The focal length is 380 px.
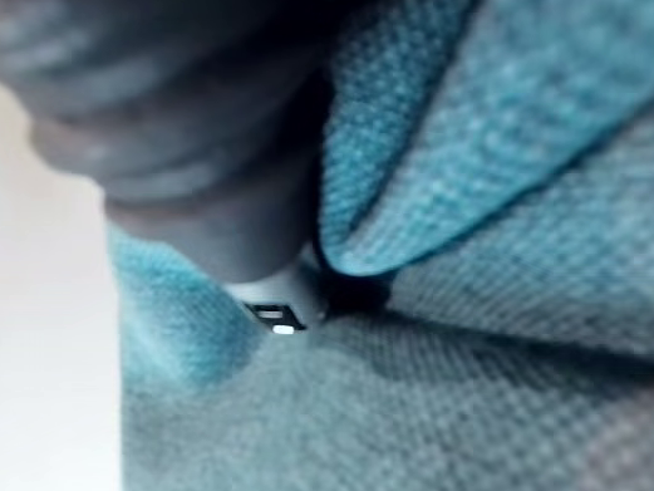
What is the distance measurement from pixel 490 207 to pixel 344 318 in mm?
40

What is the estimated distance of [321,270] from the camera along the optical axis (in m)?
0.09

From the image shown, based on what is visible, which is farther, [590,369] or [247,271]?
[247,271]

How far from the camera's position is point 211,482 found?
0.346ft

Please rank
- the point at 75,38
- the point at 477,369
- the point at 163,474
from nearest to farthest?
the point at 75,38
the point at 477,369
the point at 163,474

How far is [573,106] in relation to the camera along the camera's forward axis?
55 mm

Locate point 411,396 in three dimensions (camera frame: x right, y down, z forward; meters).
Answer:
(0.015, 0.027, 0.069)

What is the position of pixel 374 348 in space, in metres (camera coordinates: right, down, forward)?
(0.010, 0.021, 0.080)

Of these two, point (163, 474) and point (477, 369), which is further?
point (163, 474)

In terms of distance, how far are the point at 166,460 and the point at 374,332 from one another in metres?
0.09

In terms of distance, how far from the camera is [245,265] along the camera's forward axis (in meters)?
0.08

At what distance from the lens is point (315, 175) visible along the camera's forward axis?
2.87 inches

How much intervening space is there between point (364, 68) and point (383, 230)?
0.095 feet

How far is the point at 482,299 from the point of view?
0.07 m

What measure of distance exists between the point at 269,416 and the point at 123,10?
91mm

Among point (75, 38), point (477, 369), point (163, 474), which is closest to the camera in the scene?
point (75, 38)

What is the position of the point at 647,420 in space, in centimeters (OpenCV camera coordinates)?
(4.1, 2.2, 5.0)

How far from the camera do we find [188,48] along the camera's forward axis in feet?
0.16

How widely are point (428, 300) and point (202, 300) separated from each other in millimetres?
60

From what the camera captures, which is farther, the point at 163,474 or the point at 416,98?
the point at 163,474

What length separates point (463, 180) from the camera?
0.06 meters

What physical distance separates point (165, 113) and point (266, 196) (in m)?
0.02

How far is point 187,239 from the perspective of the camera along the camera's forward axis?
0.07 m
